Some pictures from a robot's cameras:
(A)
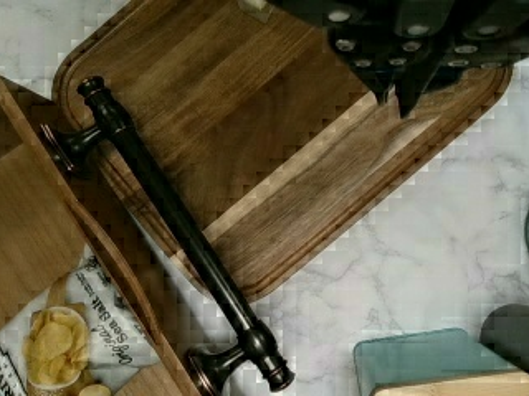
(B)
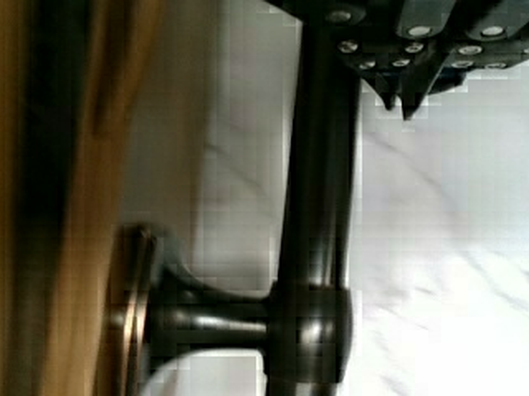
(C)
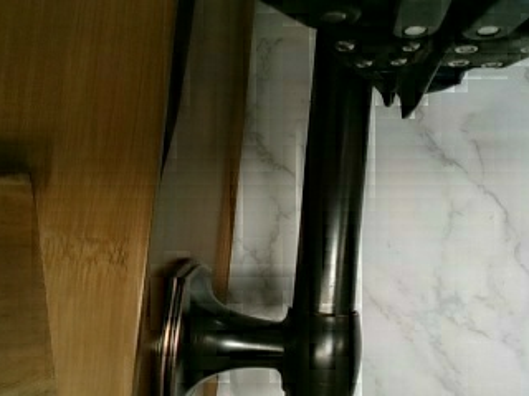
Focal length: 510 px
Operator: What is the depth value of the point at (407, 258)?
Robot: 9.5 inches
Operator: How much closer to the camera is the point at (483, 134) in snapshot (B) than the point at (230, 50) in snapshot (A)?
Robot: 10.7 inches
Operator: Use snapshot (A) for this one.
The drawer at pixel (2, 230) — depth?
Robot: 19.6 inches
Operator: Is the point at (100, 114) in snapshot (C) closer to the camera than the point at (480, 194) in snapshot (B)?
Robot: Yes
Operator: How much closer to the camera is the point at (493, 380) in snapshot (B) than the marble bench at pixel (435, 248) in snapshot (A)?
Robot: 10.7 inches
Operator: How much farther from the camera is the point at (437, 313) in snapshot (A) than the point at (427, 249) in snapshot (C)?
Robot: 9.7 inches
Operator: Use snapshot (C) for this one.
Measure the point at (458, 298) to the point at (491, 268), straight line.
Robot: 0.8 inches
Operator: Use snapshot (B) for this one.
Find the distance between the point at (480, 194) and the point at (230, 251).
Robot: 4.7 inches
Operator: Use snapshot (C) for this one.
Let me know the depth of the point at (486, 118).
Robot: 9.6 inches
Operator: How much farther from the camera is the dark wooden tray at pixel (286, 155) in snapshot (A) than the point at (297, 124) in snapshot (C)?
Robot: 9.7 inches
